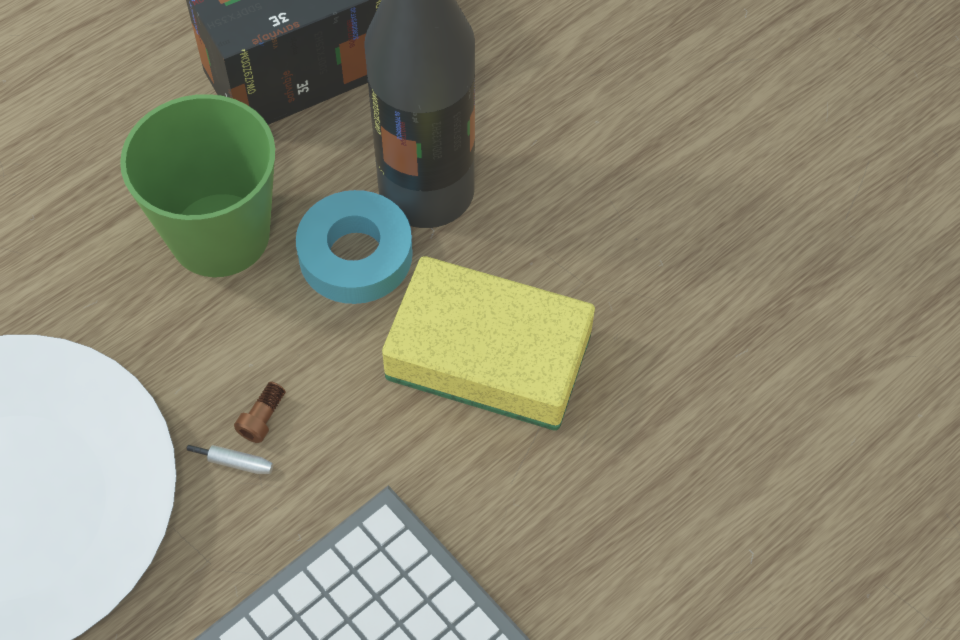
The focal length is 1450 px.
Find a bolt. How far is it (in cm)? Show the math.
Position in the image: (260, 414)
Endpoints: (244, 437), (279, 385)
Span in the image = sqrt((279 - 244)**2 + (437 - 385)**2) = 63 px
Actual span ~ 3.5 cm
Depth = focal length * actual span / span in the image = 1450 * 3.5 / 63 = 80.6 cm
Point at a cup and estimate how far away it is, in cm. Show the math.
Position in the image: (204, 177)
Endpoints: (161, 105), (263, 251)
Span in the image = sqrt((263 - 161)**2 + (251 - 105)**2) = 178 px
Actual span ~ 10.4 cm
Depth = focal length * actual span / span in the image = 1450 * 10.4 / 178 = 84.7 cm
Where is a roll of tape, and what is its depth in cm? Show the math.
Position in the image: (357, 273)
Endpoints: (297, 252), (411, 241)
Span in the image = sqrt((411 - 297)**2 + (252 - 241)**2) = 115 px
Actual span ~ 6.8 cm
Depth = focal length * actual span / span in the image = 1450 * 6.8 / 115 = 85.7 cm
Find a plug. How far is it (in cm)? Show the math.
Position in the image: (234, 459)
Endpoints: (186, 447), (272, 468)
Span in the image = sqrt((272 - 186)**2 + (468 - 447)**2) = 89 px
Actual span ~ 5.1 cm
Depth = focal length * actual span / span in the image = 1450 * 5.1 / 89 = 83.1 cm
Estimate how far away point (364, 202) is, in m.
0.878
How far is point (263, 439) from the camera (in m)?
0.813
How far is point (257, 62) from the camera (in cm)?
87.6
